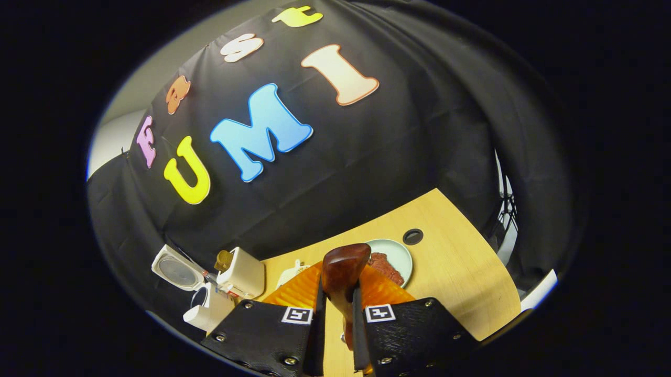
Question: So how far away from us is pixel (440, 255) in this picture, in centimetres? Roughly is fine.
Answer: Estimated at 30 cm.

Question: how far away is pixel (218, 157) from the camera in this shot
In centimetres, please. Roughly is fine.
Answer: Close to 55 cm.

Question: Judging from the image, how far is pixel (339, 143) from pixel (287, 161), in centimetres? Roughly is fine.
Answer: Just about 20 cm.

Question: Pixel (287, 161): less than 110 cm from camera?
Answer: Yes

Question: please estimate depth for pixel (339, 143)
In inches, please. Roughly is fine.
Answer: The camera is 21 in from pixel (339, 143).

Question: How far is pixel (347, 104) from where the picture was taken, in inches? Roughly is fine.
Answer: That's 19 in.

